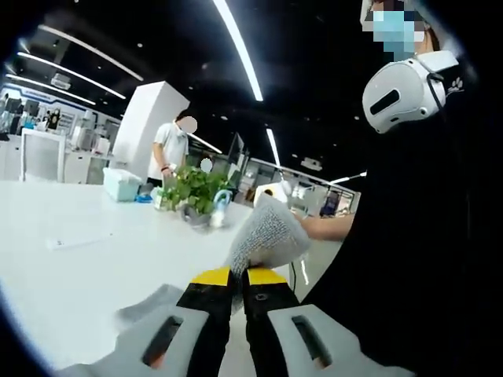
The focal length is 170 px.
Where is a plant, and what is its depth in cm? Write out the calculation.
Position in the image: (196, 186)
Endpoints: (191, 205), (199, 169)
Size in pixels = sqrt((199 - 191)^2 + (205 - 169)^2) = 37 px
True size: about 19.7 cm
Depth = focal length * true size / size in pixels = 170 * 19.7 / 37 = 90.5 cm
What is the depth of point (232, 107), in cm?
349.7
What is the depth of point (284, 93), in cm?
254.6
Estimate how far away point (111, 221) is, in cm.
47.3
